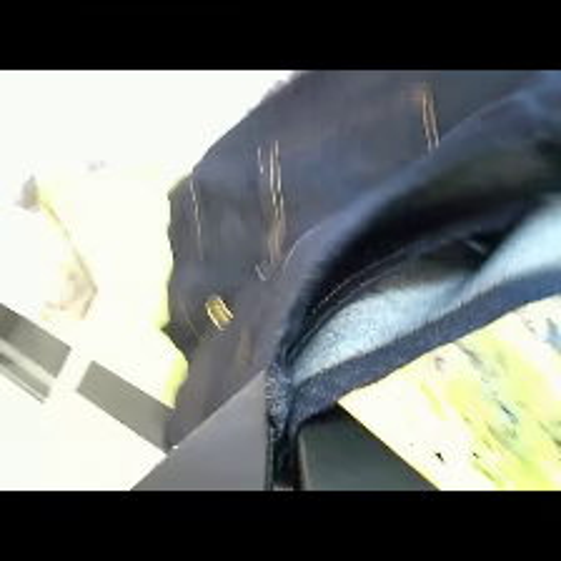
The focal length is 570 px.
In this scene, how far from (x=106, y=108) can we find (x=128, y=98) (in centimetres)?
3.3

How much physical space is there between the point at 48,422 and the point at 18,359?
8.9 cm

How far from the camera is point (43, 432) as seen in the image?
0.613 metres

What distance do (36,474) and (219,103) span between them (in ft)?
1.430

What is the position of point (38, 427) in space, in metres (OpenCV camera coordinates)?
(-0.220, 0.125, 0.618)

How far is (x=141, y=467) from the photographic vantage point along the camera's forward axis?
54.4cm

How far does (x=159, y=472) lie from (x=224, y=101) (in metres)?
0.560

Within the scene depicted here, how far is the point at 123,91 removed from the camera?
2.250ft

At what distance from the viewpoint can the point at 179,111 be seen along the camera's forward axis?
0.636 m

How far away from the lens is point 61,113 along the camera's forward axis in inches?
28.55

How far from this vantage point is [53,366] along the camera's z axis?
0.629 meters

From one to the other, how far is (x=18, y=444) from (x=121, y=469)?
0.144 metres

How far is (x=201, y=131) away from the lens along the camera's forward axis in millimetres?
614

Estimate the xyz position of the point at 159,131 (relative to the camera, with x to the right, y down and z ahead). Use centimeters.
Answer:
(-9.4, -20.1, 64.2)

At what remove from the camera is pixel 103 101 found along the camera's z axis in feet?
2.285

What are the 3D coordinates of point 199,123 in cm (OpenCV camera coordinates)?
(-4.8, -20.2, 61.7)

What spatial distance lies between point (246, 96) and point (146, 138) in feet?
0.419

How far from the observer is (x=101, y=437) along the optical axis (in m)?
0.576
